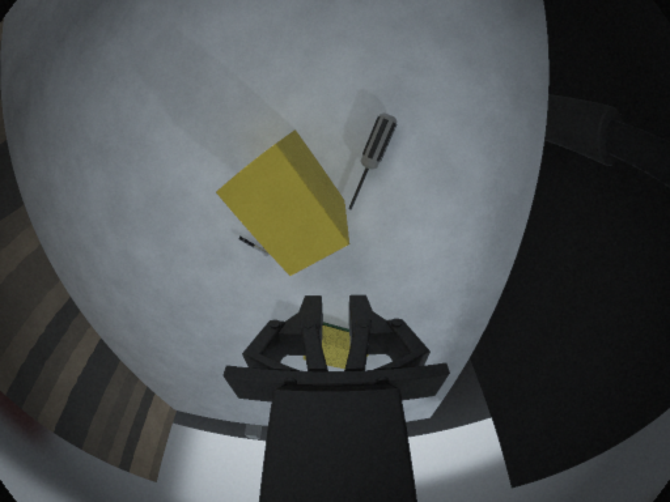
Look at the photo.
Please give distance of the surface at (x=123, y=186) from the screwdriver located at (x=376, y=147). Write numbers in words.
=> Thirty-one centimetres.
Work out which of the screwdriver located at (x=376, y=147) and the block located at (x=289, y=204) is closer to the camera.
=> The block.
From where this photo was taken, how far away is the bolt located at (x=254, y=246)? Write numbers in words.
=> Twenty-eight centimetres.
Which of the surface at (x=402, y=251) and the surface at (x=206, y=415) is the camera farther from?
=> The surface at (x=206, y=415).
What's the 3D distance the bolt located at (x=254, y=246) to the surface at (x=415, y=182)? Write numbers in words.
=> Nineteen centimetres.
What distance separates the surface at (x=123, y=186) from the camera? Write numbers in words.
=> Twenty-three centimetres.
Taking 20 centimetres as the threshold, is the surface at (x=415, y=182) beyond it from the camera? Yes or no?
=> Yes.
